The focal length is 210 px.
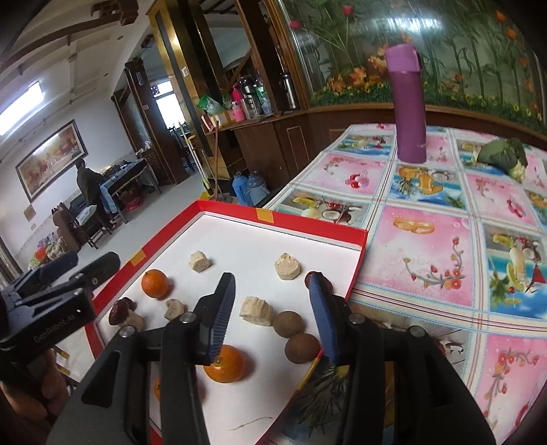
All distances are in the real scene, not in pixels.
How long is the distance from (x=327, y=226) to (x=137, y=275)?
0.26 metres

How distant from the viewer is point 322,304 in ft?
0.29

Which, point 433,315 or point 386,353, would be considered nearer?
point 386,353

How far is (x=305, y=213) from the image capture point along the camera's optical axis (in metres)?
0.29

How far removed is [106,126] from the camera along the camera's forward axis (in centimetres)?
319.0

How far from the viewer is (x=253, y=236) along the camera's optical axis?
262 mm

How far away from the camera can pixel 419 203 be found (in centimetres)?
23.4

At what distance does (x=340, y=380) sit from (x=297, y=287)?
0.10 metres

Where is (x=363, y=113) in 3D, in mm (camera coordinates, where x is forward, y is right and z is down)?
(1039, 548, -668)

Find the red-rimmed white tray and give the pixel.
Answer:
(353, 271)

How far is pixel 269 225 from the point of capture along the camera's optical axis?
259mm

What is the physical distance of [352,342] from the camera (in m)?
0.07

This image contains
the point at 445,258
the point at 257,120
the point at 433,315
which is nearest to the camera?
the point at 433,315

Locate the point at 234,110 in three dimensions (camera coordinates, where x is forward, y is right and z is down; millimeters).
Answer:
(1560, -308, -970)

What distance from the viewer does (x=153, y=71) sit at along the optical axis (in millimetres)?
3179

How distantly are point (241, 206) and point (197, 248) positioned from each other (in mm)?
82

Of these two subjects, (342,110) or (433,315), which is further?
(342,110)

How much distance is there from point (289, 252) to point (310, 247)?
2.4cm
